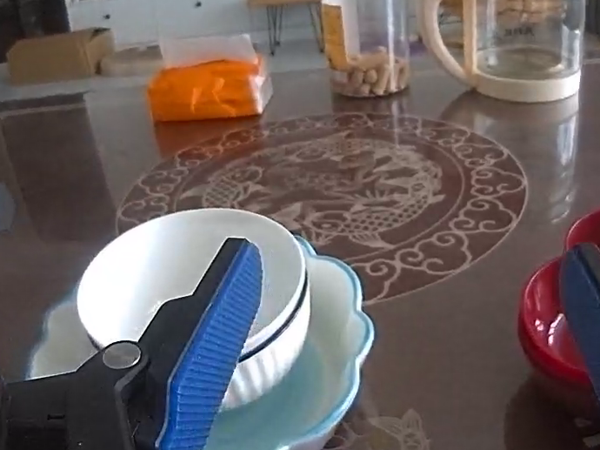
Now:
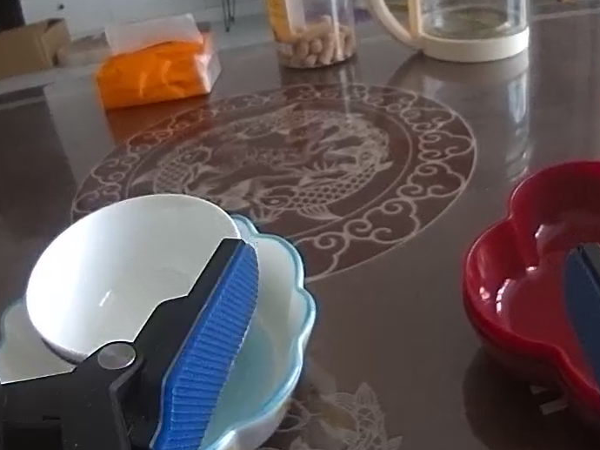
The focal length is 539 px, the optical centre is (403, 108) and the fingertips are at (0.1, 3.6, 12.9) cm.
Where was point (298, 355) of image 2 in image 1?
[354, 378]
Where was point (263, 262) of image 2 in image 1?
[316, 282]
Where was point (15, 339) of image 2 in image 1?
[56, 343]
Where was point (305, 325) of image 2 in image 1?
[362, 348]
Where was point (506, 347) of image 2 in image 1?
[560, 379]
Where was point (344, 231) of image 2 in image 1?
[396, 259]
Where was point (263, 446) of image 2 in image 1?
out of view
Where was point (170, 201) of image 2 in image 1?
[229, 217]
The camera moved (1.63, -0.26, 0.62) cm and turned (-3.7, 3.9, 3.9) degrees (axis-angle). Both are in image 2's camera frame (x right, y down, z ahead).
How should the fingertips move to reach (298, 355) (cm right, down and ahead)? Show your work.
Match in image 1: (354, 378)
Lens distortion: too large to triangulate
Depth: about 20.7 cm
Right of the camera: about -4.4 cm
Down from the camera: about 10.4 cm
Offset = (right, down, depth) - fingertips = (-4.4, 10.4, 20.7) - (0.1, 3.6, 12.9) = (-4.5, 6.8, 7.8) cm
Between the fingers? no
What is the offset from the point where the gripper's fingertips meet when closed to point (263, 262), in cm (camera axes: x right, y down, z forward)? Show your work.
Match in image 1: (316, 282)
Lens distortion: too large to triangulate
Depth: about 27.3 cm
Right of the camera: about -7.5 cm
Down from the camera: about 8.3 cm
Offset = (right, down, depth) - fingertips = (-7.5, 8.3, 27.3) - (0.1, 3.6, 12.9) = (-7.6, 4.7, 14.4) cm
Between the fingers? no
